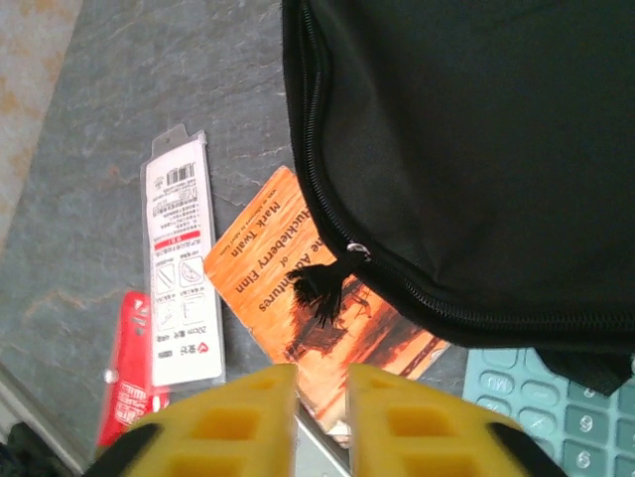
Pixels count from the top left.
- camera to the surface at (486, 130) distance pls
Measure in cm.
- 16.1 centimetres
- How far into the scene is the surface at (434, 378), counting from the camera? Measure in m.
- 0.247 metres
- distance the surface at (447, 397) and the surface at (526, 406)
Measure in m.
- 0.172 metres
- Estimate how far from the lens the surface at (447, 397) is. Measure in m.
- 0.073 metres
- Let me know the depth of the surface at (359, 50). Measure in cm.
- 18.9 centimetres
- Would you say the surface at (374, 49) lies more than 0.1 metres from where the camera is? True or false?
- True
